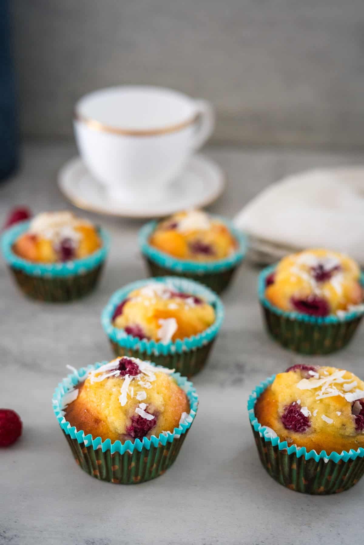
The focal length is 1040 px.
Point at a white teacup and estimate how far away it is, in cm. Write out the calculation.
Position in the image: (139, 137)
Edge pixels: (78, 146), (213, 125)
Size in the image = sqrt((213 - 78)**2 + (146 - 125)**2) = 137 px
True size ~ 10.5 cm
Distance = focal length * true size / size in the image = 1040 * 10.5 / 137 = 79.7 cm
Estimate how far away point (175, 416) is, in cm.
55.8
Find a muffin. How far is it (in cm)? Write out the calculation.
Position in the image: (125, 418)
Edge pixels: (56, 416), (192, 418)
Size in the image = sqrt((192 - 56)**2 + (418 - 416)**2) = 136 px
True size ~ 7.3 cm
Distance = focal length * true size / size in the image = 1040 * 7.3 / 136 = 55.8 cm
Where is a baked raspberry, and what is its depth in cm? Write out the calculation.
Position in the image: (311, 305)
Edge pixels: (291, 301), (329, 308)
Size in the image = sqrt((329 - 291)**2 + (308 - 301)**2) = 39 px
True size ~ 2.5 cm
Distance = focal length * true size / size in the image = 1040 * 2.5 / 39 = 66.7 cm
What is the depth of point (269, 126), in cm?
95.3
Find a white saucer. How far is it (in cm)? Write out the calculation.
Position in the image: (171, 201)
Edge pixels: (61, 192), (223, 188)
Size in the image = sqrt((223 - 61)**2 + (192 - 188)**2) = 162 px
True size ~ 12.9 cm
Distance = focal length * true size / size in the image = 1040 * 12.9 / 162 = 82.8 cm
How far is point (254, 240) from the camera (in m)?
0.752
